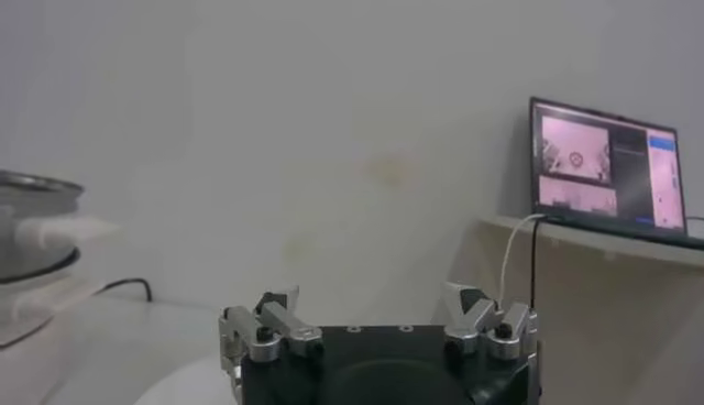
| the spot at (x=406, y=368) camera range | 13.8cm |
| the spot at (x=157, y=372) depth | 45.6cm |
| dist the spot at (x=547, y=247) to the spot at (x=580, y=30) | 47.9cm |
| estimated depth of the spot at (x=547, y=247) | 73.3cm |
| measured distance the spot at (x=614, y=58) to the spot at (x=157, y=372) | 104.8cm |
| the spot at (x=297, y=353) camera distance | 14.8cm |
